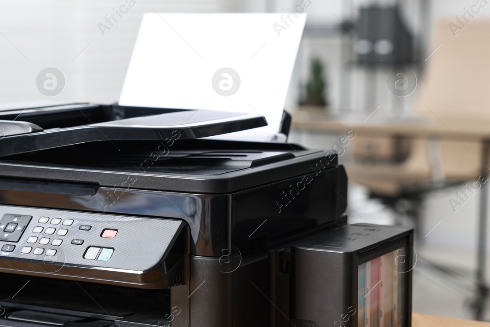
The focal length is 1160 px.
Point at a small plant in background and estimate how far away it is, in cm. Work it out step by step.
Location: (314, 85)
Endpoints: (312, 105), (317, 57)
Span in pixels = sqrt((317 - 312)^2 + (105 - 57)^2) = 48 px
Actual span ≈ 15.1 cm
Depth = focal length * actual span / span in pixels = 1160 * 15.1 / 48 = 364.9 cm
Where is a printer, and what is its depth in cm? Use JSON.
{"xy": [133, 238], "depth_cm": 109.4}
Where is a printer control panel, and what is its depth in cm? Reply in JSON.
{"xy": [33, 234], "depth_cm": 113.4}
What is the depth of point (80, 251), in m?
1.099
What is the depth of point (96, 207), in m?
1.129
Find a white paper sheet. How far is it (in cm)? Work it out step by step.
Location: (203, 59)
Endpoints: (129, 65), (293, 63)
Span in pixels = sqrt((293 - 129)^2 + (65 - 63)^2) = 164 px
Actual span ≈ 18.8 cm
Depth = focal length * actual span / span in pixels = 1160 * 18.8 / 164 = 133.0 cm
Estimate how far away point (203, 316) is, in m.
1.090
